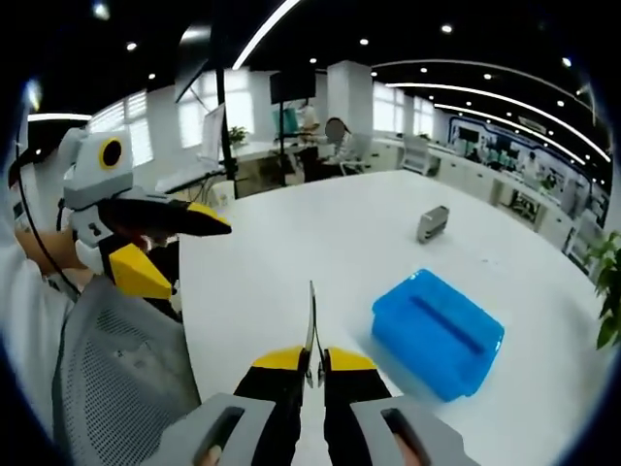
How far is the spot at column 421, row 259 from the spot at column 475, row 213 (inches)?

approximately 18.6 inches

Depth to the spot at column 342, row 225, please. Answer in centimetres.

approximately 50.5 centimetres

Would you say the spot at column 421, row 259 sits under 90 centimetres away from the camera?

yes

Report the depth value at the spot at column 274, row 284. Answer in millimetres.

approximately 340 millimetres

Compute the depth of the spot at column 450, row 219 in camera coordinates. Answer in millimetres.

approximately 537 millimetres

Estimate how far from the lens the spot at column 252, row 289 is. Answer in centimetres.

approximately 33.0 centimetres

